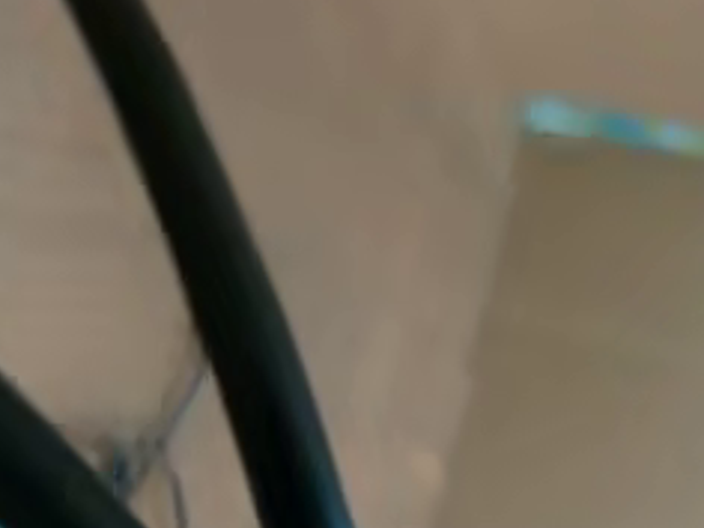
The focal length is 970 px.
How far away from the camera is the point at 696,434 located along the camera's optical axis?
988 mm

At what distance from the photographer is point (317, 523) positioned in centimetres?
7.3

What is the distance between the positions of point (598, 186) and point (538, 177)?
0.067 m

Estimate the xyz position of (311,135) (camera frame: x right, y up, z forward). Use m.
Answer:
(-0.020, 0.067, 0.525)

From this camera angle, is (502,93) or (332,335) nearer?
(332,335)

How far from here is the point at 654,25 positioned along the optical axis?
77.8 cm

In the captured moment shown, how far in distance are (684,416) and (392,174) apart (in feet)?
1.677

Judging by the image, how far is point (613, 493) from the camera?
100.2 cm

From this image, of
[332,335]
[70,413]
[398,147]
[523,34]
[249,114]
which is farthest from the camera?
[523,34]

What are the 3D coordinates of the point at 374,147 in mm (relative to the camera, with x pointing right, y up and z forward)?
(15, 73, 621)

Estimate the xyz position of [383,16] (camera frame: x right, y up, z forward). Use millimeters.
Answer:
(20, 148, 595)

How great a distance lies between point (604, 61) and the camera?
873 millimetres

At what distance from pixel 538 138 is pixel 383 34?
1.739 feet

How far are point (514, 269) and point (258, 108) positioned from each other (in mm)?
658

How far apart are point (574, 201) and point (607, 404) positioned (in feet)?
0.742

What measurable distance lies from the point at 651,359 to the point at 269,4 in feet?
2.300

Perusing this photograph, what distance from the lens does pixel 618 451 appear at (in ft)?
3.306

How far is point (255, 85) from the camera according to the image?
17.90 inches

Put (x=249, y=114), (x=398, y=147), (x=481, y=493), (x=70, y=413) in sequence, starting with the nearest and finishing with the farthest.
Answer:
(x=70, y=413) → (x=249, y=114) → (x=398, y=147) → (x=481, y=493)

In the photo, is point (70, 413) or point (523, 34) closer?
point (70, 413)

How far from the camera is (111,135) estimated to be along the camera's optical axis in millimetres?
356

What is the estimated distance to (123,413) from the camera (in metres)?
0.397

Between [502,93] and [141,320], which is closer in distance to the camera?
[141,320]
